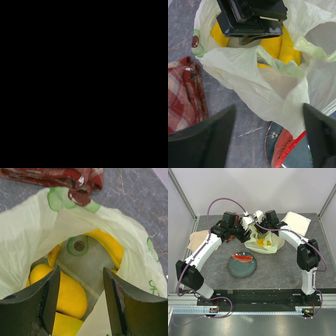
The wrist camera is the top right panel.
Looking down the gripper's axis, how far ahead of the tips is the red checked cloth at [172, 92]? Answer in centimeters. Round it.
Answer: 14 cm.
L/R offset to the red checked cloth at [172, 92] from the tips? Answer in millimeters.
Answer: Left: 245 mm.
